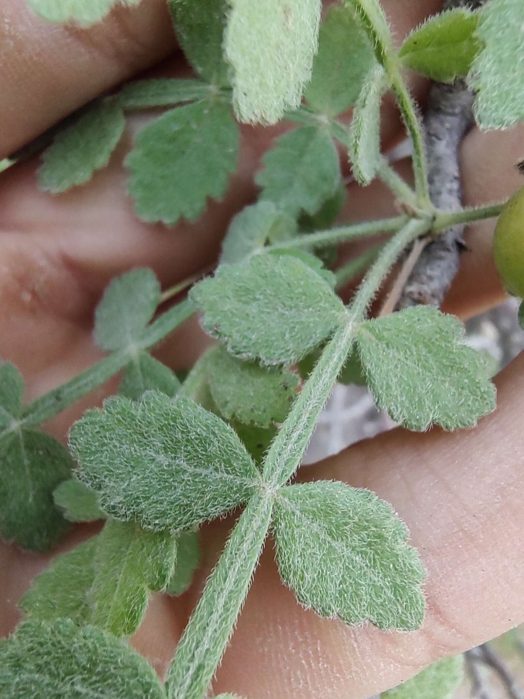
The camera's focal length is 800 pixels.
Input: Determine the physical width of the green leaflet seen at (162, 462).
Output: 0.5 in
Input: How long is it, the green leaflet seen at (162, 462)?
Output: 0.7 in
